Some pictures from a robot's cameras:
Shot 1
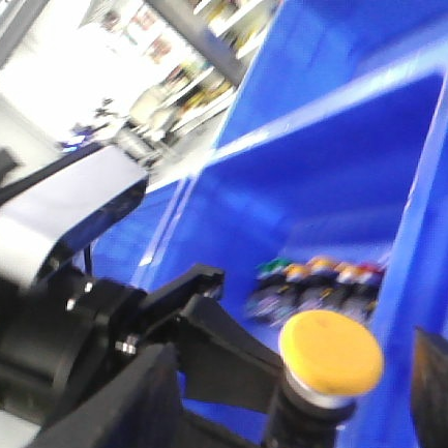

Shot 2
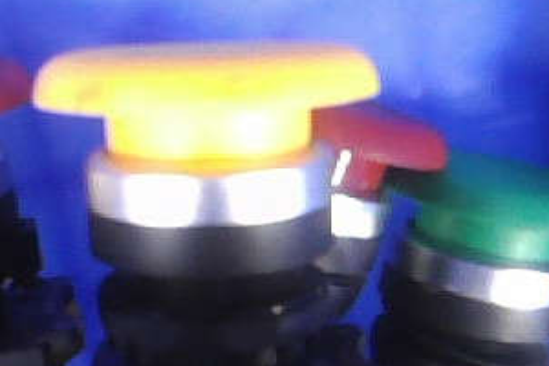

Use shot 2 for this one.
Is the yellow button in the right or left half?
Left.
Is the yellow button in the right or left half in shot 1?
Right.
